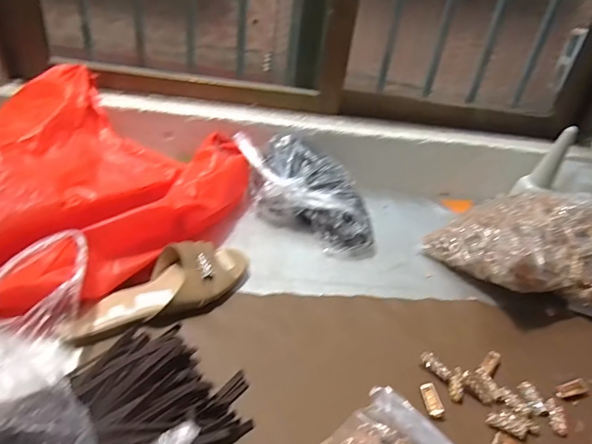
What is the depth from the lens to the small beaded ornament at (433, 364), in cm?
48.8
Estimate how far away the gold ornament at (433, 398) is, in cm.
45.1
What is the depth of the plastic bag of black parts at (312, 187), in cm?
71.3
